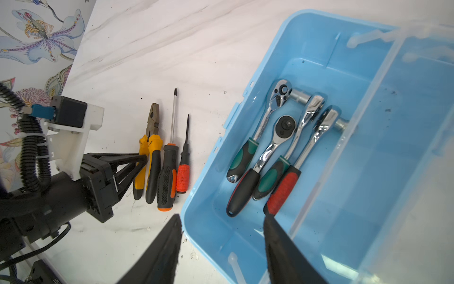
Q1. If the pliers located at (150, 142) slid a bit leftward in the camera's view, would the room between it and the gripper become smaller or larger?
A1. larger

Q2. If the right side of the image is trimmed away right up to the gripper, is the pliers located at (150, 142) removed?
A2. no

